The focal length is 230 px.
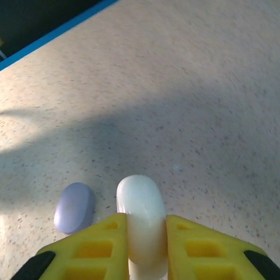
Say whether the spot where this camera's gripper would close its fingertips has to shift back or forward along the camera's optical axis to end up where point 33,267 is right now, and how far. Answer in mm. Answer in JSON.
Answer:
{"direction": "back", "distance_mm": 36}

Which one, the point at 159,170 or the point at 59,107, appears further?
the point at 59,107

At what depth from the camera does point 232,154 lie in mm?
262

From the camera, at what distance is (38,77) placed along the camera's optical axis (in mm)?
480

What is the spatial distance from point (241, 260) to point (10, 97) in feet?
1.71

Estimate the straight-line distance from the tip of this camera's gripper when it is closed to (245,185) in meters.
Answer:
0.18

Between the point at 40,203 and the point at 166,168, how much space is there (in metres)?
0.18

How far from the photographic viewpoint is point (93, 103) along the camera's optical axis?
384 millimetres

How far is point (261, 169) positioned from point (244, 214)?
54mm

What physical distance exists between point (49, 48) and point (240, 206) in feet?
1.69

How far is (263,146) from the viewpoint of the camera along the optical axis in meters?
0.26

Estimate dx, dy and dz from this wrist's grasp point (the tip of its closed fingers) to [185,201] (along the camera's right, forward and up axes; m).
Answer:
(0.047, 0.158, -0.033)

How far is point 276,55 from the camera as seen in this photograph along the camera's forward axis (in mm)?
318

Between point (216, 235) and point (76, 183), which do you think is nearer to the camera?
point (216, 235)

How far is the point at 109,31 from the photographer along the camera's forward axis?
489mm

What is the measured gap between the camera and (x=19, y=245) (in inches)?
11.26

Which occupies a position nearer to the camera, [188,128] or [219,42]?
[188,128]

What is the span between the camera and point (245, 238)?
214 millimetres

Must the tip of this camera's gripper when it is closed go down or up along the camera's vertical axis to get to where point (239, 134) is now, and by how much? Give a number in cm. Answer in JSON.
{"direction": "up", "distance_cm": 4.2}

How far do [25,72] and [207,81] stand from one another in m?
0.40

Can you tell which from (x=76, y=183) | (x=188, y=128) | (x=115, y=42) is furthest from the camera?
(x=115, y=42)

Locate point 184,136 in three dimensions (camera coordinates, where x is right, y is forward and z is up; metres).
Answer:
(0.058, 0.295, 0.004)

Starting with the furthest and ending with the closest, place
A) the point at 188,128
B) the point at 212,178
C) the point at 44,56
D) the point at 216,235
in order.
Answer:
the point at 44,56 > the point at 188,128 > the point at 212,178 > the point at 216,235

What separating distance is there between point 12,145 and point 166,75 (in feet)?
0.93

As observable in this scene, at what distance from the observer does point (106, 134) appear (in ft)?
1.11

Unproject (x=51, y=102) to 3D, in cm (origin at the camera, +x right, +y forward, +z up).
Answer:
(-16.3, 42.2, 6.9)

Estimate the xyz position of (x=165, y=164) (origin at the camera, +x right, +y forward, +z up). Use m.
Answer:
(0.031, 0.282, -0.030)
